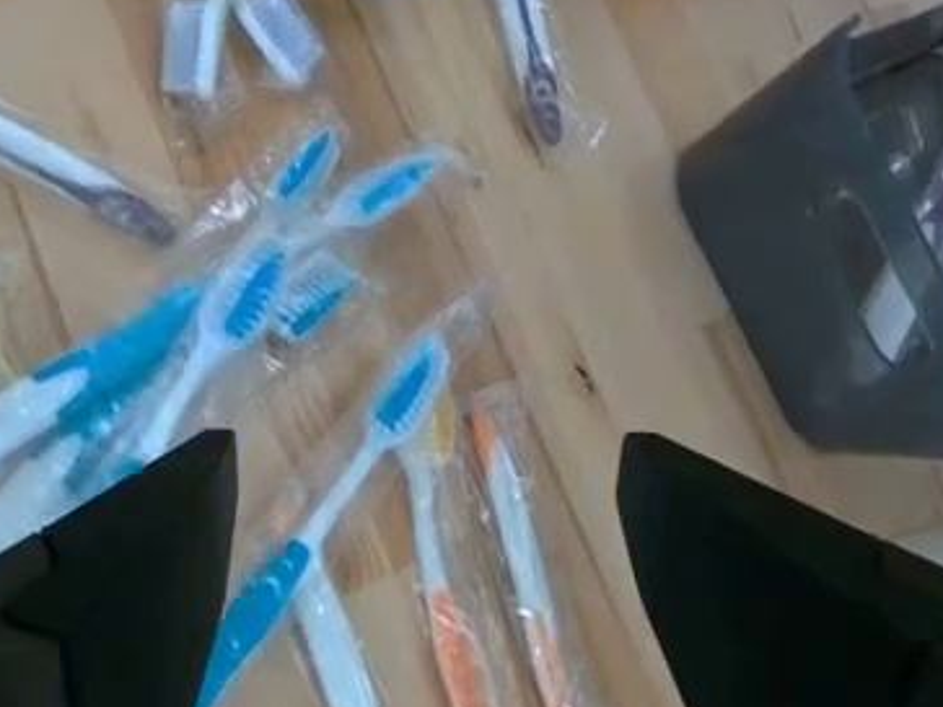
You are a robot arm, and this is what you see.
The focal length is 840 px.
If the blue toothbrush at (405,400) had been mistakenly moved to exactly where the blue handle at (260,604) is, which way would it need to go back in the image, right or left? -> right
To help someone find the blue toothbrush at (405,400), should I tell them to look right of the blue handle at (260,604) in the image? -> yes
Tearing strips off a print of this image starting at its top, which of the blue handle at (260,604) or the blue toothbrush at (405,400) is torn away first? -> the blue toothbrush
